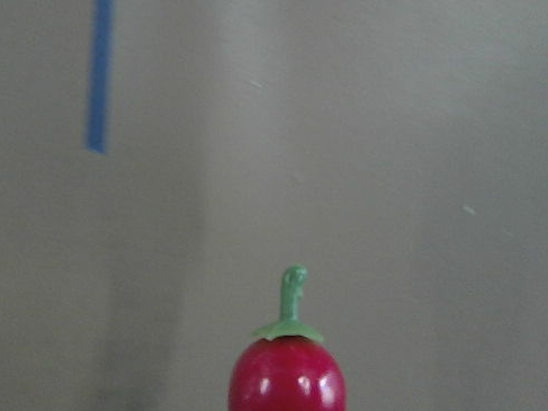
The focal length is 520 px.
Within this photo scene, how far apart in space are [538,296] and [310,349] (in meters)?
0.174

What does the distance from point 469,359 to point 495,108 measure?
13.0 centimetres

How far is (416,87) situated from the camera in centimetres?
27.8

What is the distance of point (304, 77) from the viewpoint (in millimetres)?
273

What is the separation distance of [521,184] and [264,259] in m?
0.139

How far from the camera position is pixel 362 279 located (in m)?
0.263

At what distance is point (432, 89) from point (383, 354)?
5.44 inches

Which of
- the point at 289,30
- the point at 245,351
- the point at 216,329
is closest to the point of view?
the point at 245,351

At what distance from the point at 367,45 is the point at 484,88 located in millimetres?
66

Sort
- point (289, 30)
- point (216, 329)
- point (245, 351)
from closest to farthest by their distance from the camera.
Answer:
point (245, 351), point (216, 329), point (289, 30)

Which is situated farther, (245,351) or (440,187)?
(440,187)

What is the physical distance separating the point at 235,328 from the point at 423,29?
0.185 metres

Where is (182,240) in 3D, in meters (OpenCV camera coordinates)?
(-0.045, 0.017, 0.257)

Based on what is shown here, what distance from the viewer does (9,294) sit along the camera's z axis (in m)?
0.247

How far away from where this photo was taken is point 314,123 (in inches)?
10.65

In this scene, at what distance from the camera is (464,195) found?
274 mm

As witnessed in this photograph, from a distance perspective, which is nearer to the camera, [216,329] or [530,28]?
[216,329]

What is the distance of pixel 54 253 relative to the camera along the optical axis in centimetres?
25.1

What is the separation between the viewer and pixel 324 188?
267 mm

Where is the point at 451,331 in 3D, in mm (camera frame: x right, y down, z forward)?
(87, 62, 264)

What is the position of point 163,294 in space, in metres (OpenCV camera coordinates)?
(-0.053, 0.043, 0.253)

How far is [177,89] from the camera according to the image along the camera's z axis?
266 mm
